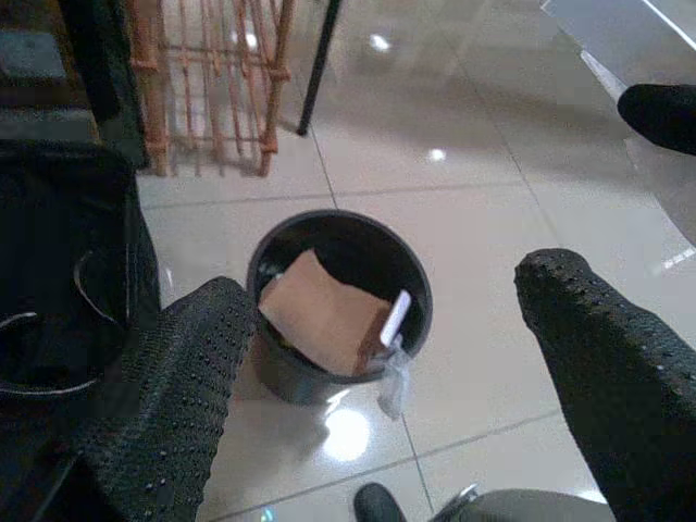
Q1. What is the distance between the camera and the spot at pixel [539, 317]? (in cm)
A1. Depth: 9.3 centimetres.

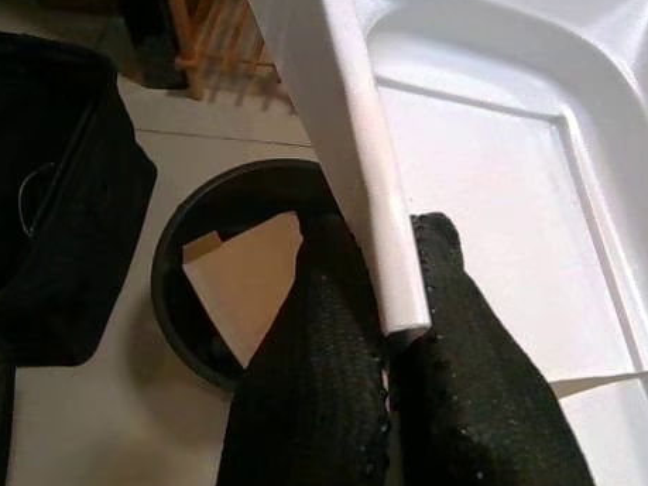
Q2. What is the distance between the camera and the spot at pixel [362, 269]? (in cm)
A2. Depth: 7.2 centimetres.

